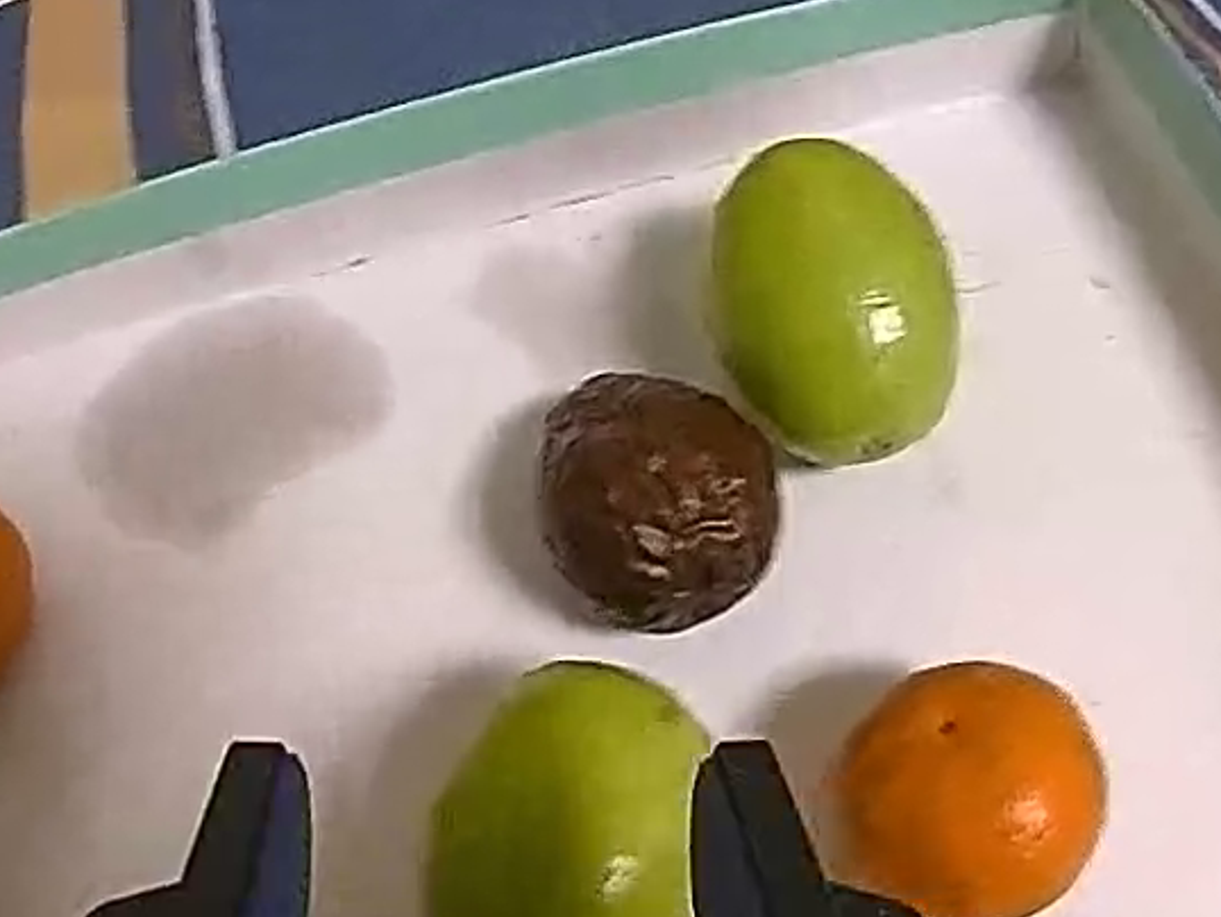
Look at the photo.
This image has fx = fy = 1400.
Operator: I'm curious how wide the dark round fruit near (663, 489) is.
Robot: 1.3 inches
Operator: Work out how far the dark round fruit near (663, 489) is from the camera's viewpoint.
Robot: 7.3 inches
